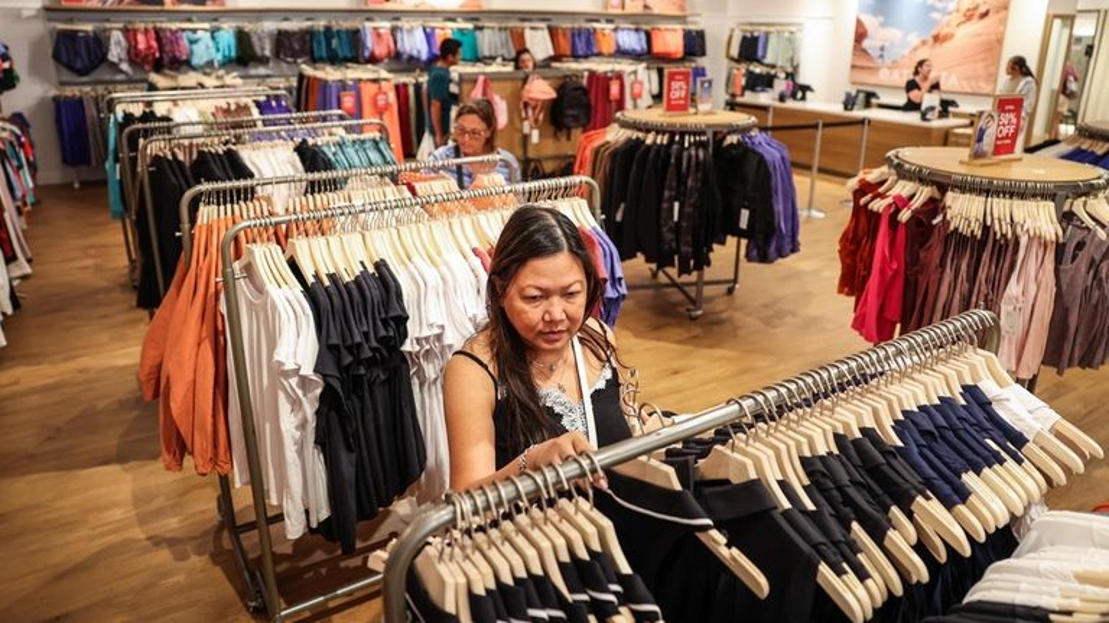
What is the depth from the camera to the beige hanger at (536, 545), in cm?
119.0
